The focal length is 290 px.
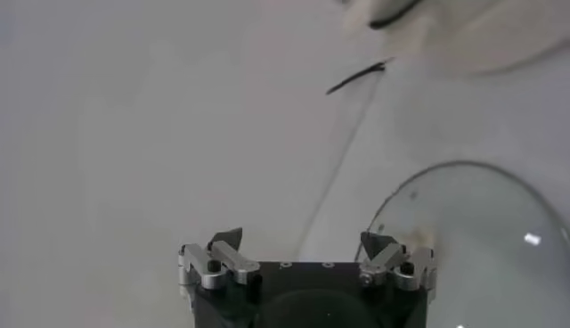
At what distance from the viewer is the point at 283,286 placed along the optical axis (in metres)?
0.15

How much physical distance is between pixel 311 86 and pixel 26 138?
54.4 centimetres

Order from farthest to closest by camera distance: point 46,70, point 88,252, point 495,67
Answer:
point 88,252
point 46,70
point 495,67

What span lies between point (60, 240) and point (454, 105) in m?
0.72

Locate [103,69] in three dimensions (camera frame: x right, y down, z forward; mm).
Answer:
(-333, -183, 535)

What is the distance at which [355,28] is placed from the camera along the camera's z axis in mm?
286

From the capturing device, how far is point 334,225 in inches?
22.39

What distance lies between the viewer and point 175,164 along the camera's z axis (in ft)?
1.93

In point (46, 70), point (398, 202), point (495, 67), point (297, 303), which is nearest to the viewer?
point (297, 303)

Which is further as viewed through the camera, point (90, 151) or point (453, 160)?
point (90, 151)

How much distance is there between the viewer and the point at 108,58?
53.4 centimetres

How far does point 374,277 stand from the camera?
150 millimetres

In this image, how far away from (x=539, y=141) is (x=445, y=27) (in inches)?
5.46

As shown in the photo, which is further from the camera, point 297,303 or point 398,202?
point 398,202

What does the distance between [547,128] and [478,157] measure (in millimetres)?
66

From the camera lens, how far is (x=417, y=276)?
15.0 centimetres

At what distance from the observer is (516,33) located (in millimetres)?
278

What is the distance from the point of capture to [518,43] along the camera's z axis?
28.7cm

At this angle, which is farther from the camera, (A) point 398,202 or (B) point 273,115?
(B) point 273,115

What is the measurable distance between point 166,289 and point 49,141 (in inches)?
14.52

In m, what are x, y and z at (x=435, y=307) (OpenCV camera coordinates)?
(0.151, 0.139, 0.291)

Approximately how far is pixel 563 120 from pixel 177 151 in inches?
22.21

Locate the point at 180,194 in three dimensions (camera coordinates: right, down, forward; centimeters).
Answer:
(-21.4, 5.3, 60.0)
